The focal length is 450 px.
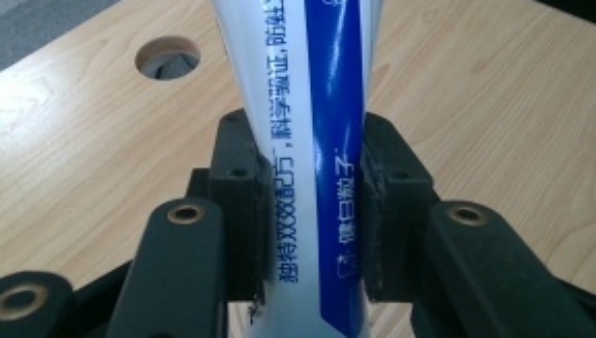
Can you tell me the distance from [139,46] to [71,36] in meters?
0.06

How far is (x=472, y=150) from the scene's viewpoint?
29.2 cm

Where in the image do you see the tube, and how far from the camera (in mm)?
[321,162], 87 mm

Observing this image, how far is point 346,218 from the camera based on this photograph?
9.0cm

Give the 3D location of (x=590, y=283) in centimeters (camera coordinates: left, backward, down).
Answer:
(-15.4, -24.6, 6.0)

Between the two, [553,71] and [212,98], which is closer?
[212,98]

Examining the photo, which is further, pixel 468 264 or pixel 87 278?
pixel 87 278

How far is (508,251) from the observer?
6.9 centimetres

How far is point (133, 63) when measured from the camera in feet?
1.06

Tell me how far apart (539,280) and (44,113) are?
0.31 metres

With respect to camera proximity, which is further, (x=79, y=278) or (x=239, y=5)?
(x=79, y=278)

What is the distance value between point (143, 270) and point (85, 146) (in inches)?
9.76

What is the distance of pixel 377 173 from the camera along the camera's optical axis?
0.279ft

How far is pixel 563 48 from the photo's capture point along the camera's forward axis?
0.35 m

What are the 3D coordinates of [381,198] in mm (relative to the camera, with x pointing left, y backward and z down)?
(-15, -82, 5)

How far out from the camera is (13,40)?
118.9cm

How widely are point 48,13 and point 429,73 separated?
1.30 metres

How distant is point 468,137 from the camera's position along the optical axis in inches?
11.73
